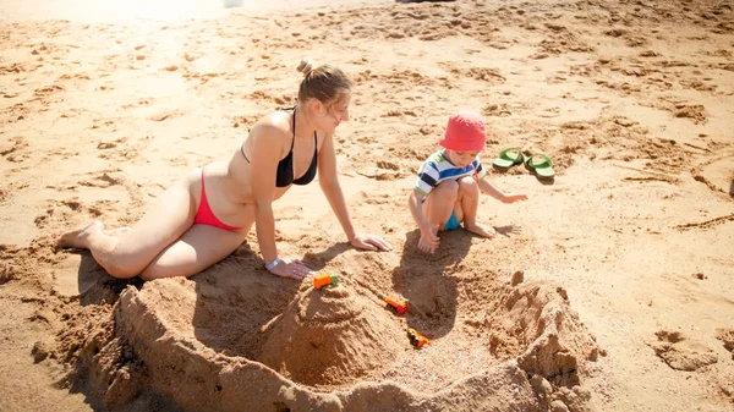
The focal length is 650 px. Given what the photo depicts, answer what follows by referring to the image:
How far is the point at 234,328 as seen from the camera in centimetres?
301

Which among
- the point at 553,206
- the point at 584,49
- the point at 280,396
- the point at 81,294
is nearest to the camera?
the point at 280,396

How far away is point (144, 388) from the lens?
8.92 feet

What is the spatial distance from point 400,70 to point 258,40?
6.12 ft

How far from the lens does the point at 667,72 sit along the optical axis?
641cm

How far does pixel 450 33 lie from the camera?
7.44m

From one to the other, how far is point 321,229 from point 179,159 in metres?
1.53

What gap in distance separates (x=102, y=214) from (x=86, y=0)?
660cm

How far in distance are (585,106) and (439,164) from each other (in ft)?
8.58

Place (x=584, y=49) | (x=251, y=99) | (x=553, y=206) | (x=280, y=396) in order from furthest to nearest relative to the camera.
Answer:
(x=584, y=49) > (x=251, y=99) > (x=553, y=206) > (x=280, y=396)

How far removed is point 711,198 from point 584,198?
830mm

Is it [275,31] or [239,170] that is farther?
[275,31]

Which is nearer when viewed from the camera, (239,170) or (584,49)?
(239,170)

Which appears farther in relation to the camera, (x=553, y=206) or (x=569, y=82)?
(x=569, y=82)

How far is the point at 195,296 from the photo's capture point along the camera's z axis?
310 cm

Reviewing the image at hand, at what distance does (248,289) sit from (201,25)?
18.3ft

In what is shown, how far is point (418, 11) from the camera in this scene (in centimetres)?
820

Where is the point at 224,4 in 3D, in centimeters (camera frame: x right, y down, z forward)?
(-200, -283, 912)

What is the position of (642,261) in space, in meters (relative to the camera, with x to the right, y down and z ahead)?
(1.54, 0.31, 3.62)

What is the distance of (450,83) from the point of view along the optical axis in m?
6.15

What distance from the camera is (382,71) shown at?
645 centimetres

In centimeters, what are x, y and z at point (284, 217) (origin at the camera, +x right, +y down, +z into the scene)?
(-53, 7, 418)

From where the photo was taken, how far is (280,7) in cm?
888
